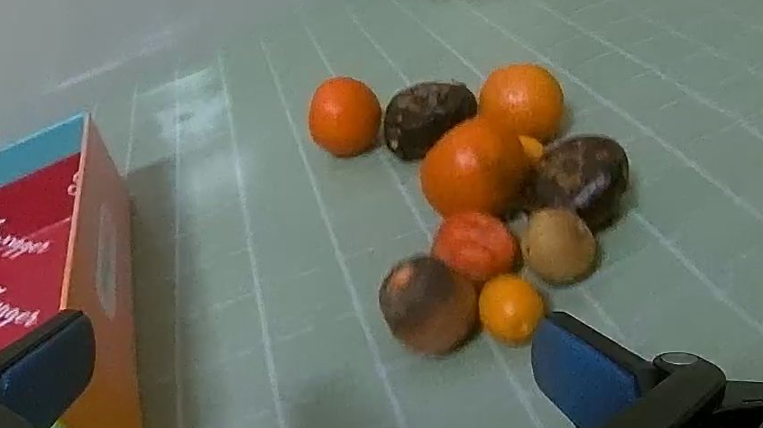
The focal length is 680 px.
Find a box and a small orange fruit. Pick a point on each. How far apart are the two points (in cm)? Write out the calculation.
Box: at (16, 238), depth ≈ 38.5 cm
Small orange fruit: at (347, 112), depth ≈ 33.3 cm
Difference in the image plane ≈ 21.2 cm
Depth difference = 38.5 − 33.3 = 5.2 cm
Straight-line distance = √(difference in the image plane² + depth difference²) = √(21.2² + 5.2²) = 21.8 cm
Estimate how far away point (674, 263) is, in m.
0.208
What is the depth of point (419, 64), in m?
0.420
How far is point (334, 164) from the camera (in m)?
0.349
